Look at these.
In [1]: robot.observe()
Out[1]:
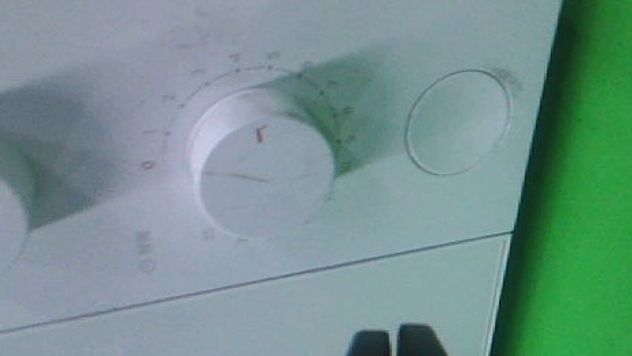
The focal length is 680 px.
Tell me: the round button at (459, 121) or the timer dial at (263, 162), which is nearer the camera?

the timer dial

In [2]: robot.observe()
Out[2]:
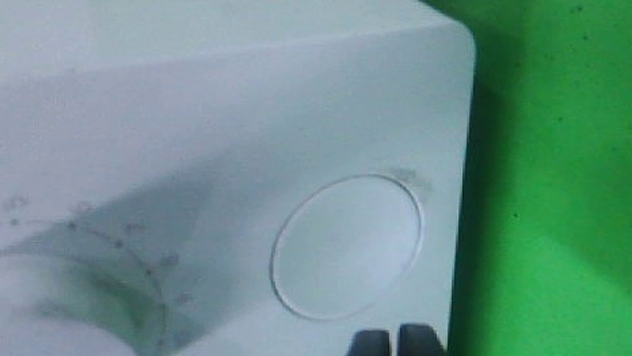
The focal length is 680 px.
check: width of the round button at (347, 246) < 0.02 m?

no

